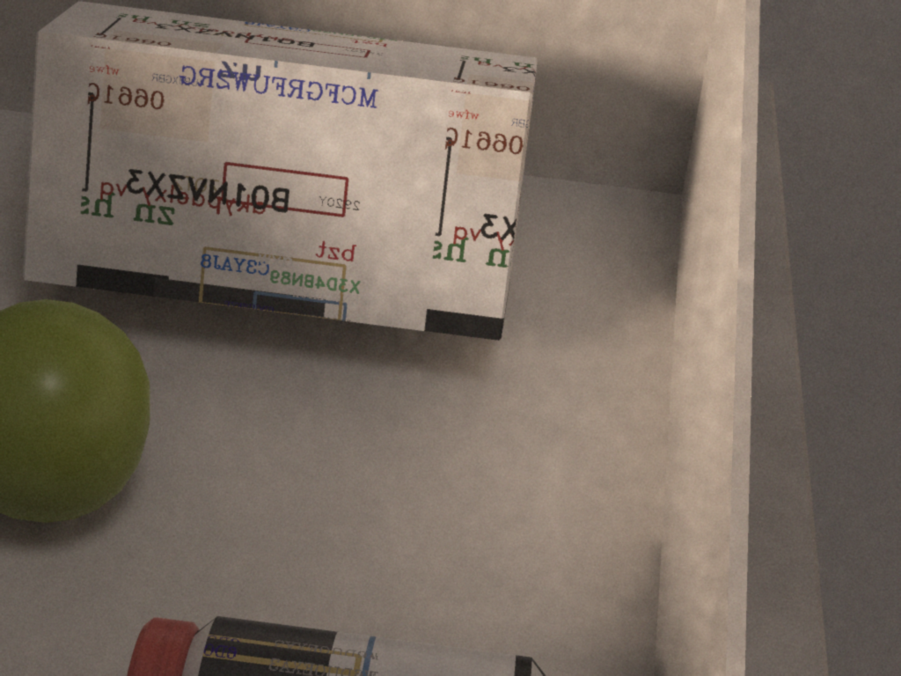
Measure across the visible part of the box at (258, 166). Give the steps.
True size ≈ 16.6 cm
Opposite edges: (31, 138), (519, 199)
Size in the image = √((519 - 31)² + (199 - 138)²) = 492 px
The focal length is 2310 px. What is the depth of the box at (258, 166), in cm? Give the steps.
Distance = focal length × true size / size in the image = 2310 × 16.6 / 492 = 77.9 cm
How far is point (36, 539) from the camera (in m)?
0.751
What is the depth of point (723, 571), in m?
0.554
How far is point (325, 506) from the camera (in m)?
0.770
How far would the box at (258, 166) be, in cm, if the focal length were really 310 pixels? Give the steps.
Distance = focal length × true size / size in the image = 310 × 16.6 / 492 = 10.5 cm
